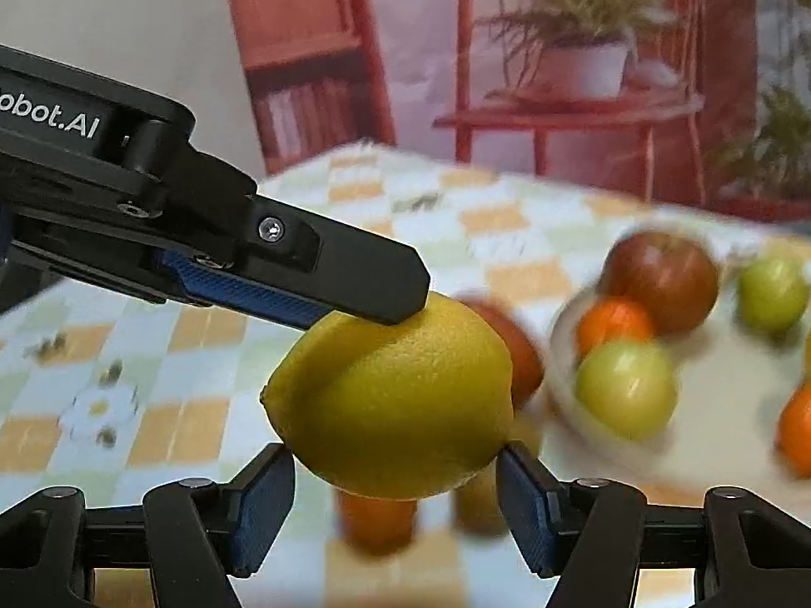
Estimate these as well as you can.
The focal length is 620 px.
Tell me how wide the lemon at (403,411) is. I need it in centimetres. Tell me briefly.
5.6 centimeters
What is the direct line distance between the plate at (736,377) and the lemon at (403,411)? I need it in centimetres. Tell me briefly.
The distance is about 23.8 centimeters.
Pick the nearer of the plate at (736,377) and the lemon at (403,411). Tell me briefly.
I'd say the lemon.
